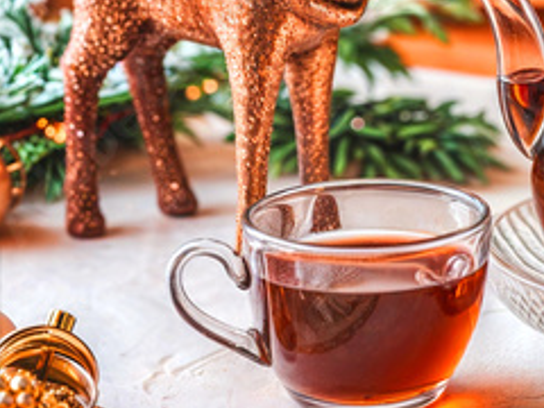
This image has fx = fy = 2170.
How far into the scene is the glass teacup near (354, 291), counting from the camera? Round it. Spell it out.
seventy-four centimetres
